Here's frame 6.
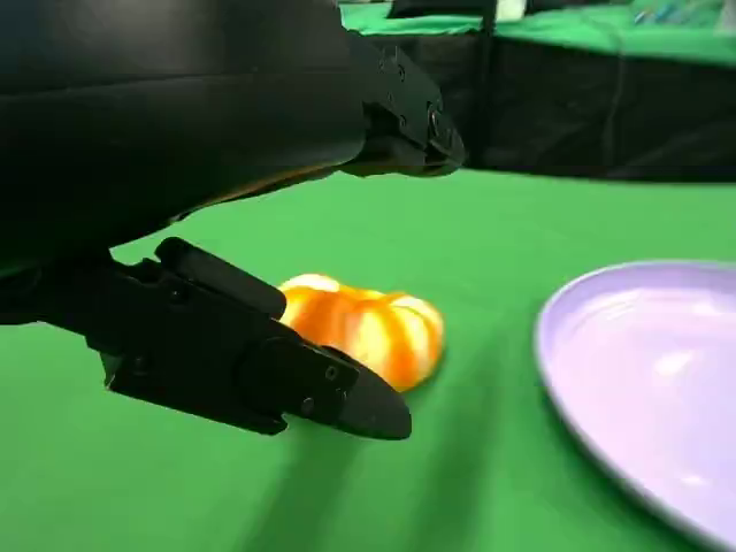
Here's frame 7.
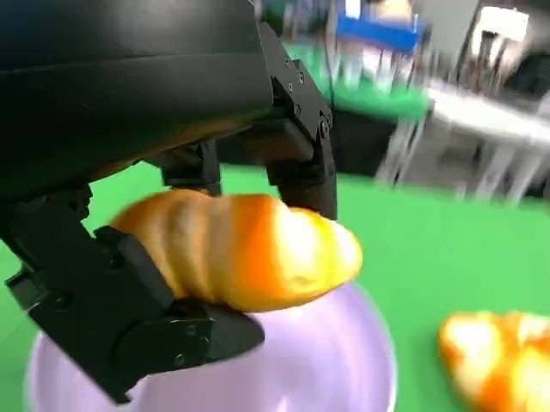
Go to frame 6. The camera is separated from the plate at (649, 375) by two hundred thirty-one millimetres.
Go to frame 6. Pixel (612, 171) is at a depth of eight hundred twelve millimetres.
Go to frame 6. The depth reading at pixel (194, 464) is two hundred six millimetres.
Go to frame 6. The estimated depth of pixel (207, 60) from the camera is sixty-three millimetres.
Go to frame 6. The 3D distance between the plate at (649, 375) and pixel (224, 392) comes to two hundred twenty-three millimetres.
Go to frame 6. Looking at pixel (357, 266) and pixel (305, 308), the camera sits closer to pixel (305, 308).
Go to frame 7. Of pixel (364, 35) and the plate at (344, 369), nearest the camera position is the plate at (344, 369).
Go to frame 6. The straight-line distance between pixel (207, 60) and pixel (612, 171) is eight hundred ninety millimetres.
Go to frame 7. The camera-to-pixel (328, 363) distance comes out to two hundred five millimetres.
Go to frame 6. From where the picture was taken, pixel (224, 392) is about ninety millimetres away.
